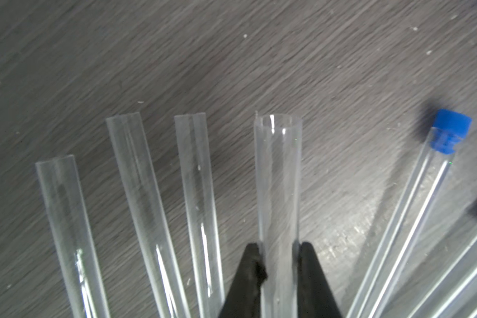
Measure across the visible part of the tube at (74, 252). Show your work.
Physical size ≈ 2.1 cm
Opposite edges: (58, 257), (94, 248)
Size in the image = √((94 − 58)² + (257 − 248)²) = 37 px
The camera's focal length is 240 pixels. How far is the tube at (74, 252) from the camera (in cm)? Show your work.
Distance = focal length × physical size ÷ size in the image = 240 × 2.1 ÷ 37 = 13.6 cm
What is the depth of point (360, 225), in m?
0.139
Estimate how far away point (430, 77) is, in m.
0.132
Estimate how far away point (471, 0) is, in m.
0.129
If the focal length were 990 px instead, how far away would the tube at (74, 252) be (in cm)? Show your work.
Distance = focal length × physical size ÷ size in the image = 990 × 2.1 ÷ 37 = 56.2 cm
